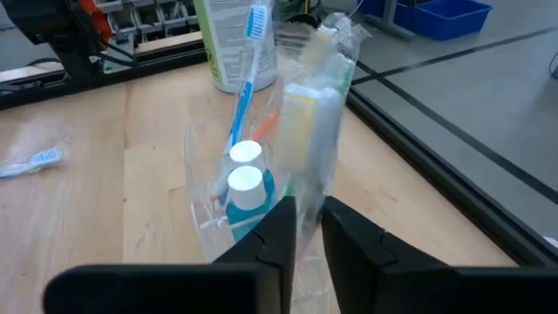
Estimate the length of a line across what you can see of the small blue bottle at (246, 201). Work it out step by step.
Physical size ≈ 3.0 cm
Opposite edges: (226, 207), (268, 195)
Size in pixels = √((268 − 226)² + (207 − 195)²) = 44 px
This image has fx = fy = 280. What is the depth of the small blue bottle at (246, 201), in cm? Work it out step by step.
Depth = focal length × physical size ÷ size in pixels = 280 × 3.0 ÷ 44 = 19.1 cm
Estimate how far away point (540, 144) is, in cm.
149.2
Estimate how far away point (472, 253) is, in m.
0.230
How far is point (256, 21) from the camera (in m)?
0.239
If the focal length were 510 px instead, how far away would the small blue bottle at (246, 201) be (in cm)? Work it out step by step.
Depth = focal length × physical size ÷ size in pixels = 510 × 3.0 ÷ 44 = 34.8 cm
